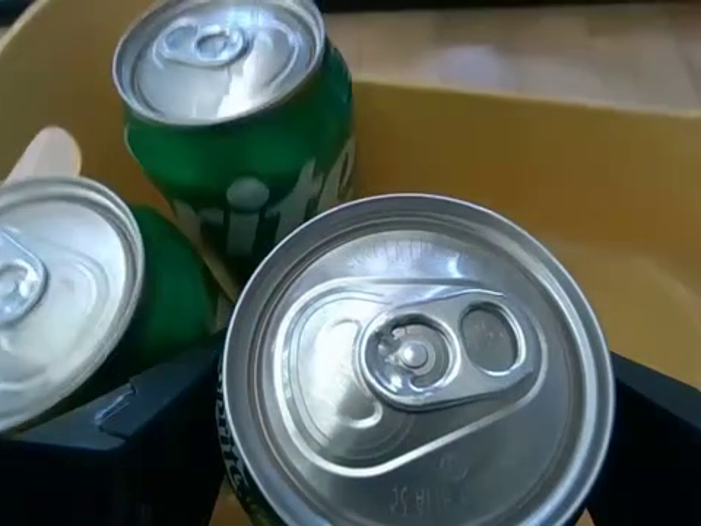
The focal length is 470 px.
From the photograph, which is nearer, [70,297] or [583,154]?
[70,297]

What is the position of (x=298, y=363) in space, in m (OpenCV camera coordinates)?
(-0.008, 0.015, 0.072)

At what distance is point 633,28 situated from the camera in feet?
1.000

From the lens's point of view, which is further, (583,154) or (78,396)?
(583,154)

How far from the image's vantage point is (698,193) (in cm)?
17.7

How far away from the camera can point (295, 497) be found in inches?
2.55

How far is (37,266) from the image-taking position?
0.296ft

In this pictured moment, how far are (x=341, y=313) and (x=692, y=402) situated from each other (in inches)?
2.10

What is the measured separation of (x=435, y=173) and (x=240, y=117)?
10.7cm

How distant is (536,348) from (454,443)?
0.063 feet

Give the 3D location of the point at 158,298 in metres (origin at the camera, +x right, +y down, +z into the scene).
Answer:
(-0.038, 0.007, 0.093)

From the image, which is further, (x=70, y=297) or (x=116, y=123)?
(x=116, y=123)

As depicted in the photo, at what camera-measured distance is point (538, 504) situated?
0.065m

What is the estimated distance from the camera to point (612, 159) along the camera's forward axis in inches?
6.90

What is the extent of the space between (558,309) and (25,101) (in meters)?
0.157

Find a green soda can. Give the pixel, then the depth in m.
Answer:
(415, 367), 0.069 m

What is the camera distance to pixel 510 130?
174 millimetres

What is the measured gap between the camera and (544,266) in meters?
0.081
